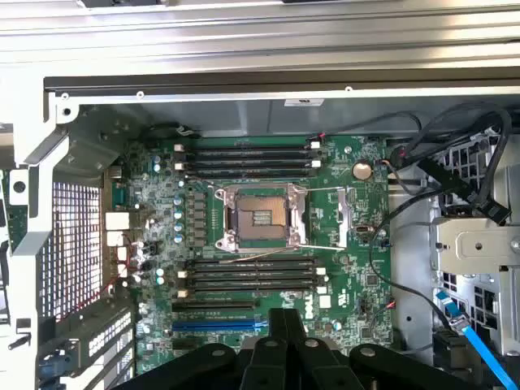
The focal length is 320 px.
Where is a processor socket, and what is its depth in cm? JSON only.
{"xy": [262, 213], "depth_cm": 35.6}
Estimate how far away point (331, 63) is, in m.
0.376
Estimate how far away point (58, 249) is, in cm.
24.6
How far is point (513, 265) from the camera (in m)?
0.270
